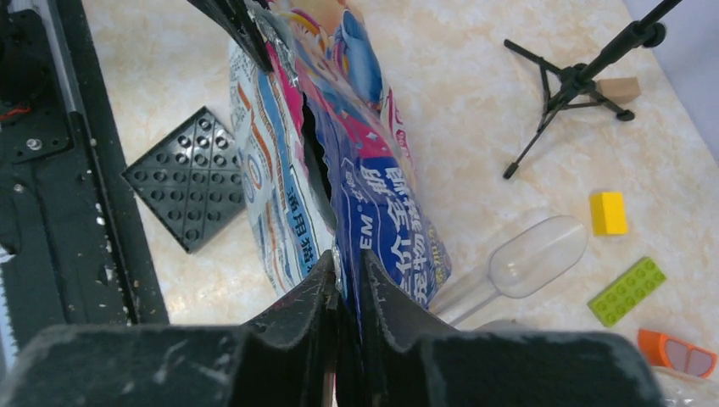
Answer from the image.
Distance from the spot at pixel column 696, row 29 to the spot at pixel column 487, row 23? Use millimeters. Approximately 248mm.
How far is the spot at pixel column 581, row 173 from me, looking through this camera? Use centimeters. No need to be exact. Approximately 46cm.
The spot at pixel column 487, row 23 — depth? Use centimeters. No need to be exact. Approximately 50cm.
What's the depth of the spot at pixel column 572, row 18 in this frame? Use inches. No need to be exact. Approximately 20in.
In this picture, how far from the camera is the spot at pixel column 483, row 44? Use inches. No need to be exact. Approximately 19in.
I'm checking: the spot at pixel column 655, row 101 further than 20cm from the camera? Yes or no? Yes.
